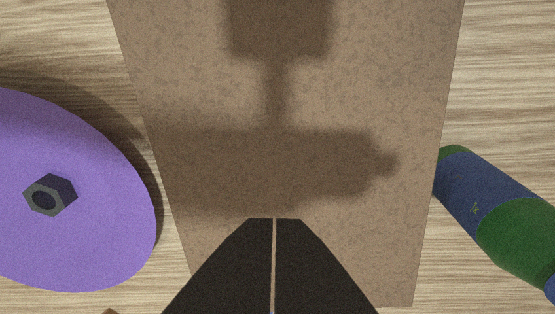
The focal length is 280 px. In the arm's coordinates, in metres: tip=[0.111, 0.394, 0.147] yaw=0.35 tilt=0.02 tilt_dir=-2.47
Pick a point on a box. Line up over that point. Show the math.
Box: pixel (298, 121)
Where the gripper would land: (278, 145)
Error right in the picture: about 0.009 m
Error up in the picture: about 0.014 m
Picture right, in the arm's axes = (cos(yaw), sin(yaw)) = (cos(0.35), sin(0.35)) = (0.939, 0.343)
Picture up, in the arm's axes = (-sin(yaw), cos(yaw)) = (-0.343, 0.939)
Move = error right * picture right + error up * picture up = 0.009 * (0.939, 0.343) + 0.014 * (-0.343, 0.939) = (0.004, 0.016) m
Target = tip + move = (0.111, 0.394) + (0.004, 0.016) = (0.115, 0.410) m
Distance to move = sqrt(0.004^2 + 0.016^2) = 0.016 m
Lined up before the move (within 0.02 m)? 0.016 < 0.02, so yes
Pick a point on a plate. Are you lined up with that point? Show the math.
Plate: pixel (92, 222)
Where the gripper would land: (278, 145)
Error right in the picture: about -0.182 m
Error up in the picture: about -0.125 m
Picture right, in the arm's axes = (cos(yaw), sin(yaw)) = (cos(0.35), sin(0.35)) = (0.939, 0.343)
Picture up, in the arm's axes = (-sin(yaw), cos(yaw)) = (-0.343, 0.939)
Move = error right * picture right + error up * picture up = -0.182 * (0.939, 0.343) + (-0.125) * (-0.343, 0.939) = (-0.128, -0.180) m
Target = tip + move = (0.111, 0.394) + (-0.128, -0.180) = (-0.017, 0.214) m
Distance to move = sqrt((-0.128)^2 + (-0.180)^2) = 0.221 m
Lined up (within 0.02 m)? 0.221 >= 0.02, so no
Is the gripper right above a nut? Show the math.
Nut: pixel (44, 199)
Where the gripper would land: (278, 145)
Error right in the picture: about -0.213 m
Error up in the picture: about -0.095 m
Picture right, in the arm's axes = (cos(yaw), sin(yaw)) = (cos(0.35), sin(0.35)) = (0.939, 0.343)
Picture up, in the arm's axes = (-sin(yaw), cos(yaw)) = (-0.343, 0.939)
Move = error right * picture right + error up * picture up = -0.213 * (0.939, 0.343) + (-0.095) * (-0.343, 0.939) = (-0.167, -0.162) m
Target = tip + move = (0.111, 0.394) + (-0.167, -0.162) = (-0.056, 0.232) m
Distance to move = sqrt((-0.167)^2 + (-0.162)^2) = 0.233 m
Lined up (within 0.02 m)? 0.233 >= 0.02, so no
